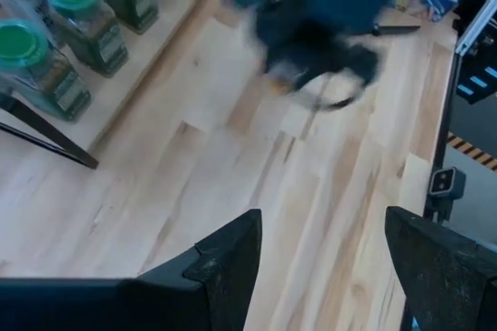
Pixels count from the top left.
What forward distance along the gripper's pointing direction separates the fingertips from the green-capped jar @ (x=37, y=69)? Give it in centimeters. 15.8cm
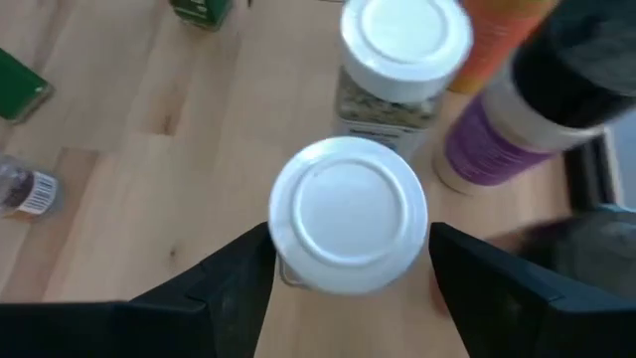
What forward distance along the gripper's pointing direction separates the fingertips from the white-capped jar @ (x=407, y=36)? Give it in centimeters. 2.3cm
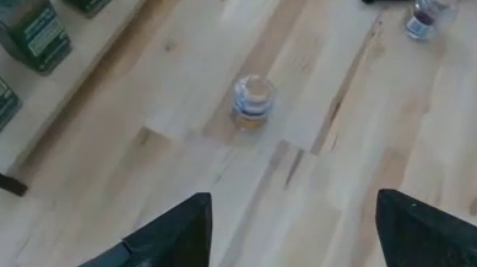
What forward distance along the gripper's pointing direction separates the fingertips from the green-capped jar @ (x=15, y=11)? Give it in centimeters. 20.6cm
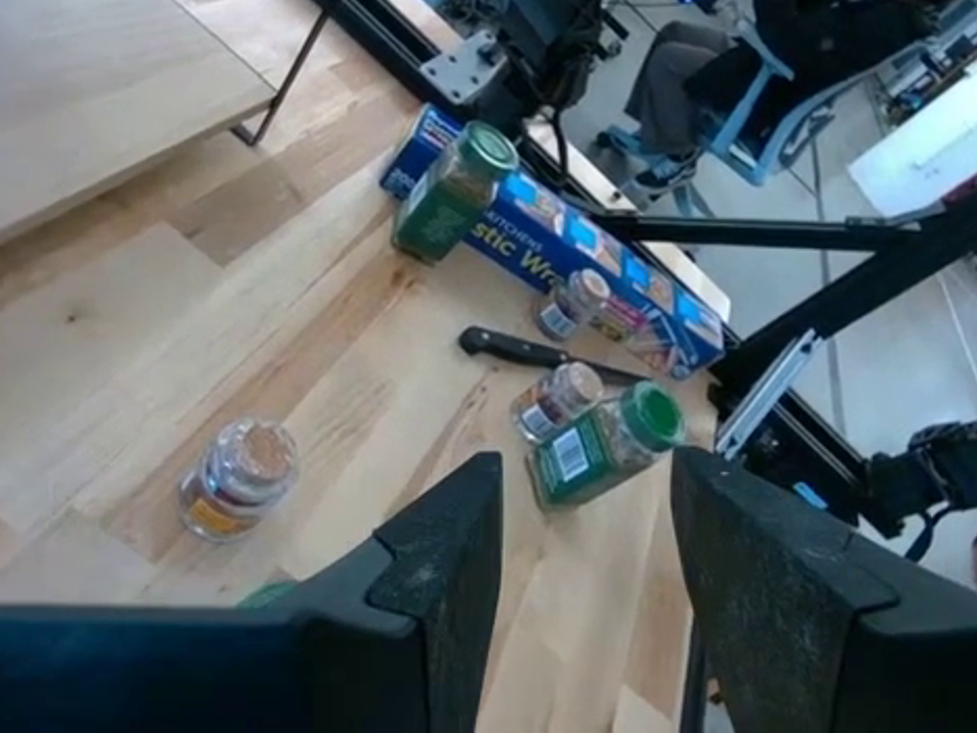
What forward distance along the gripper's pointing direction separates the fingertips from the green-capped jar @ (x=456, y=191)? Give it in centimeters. 38.7cm
